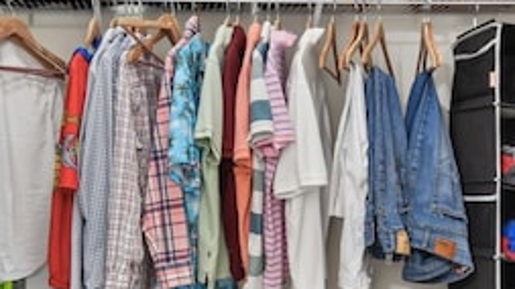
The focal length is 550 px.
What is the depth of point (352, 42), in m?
1.72
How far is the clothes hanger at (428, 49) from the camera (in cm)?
171.1
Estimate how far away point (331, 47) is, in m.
1.74
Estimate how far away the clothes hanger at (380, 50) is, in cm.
172.8
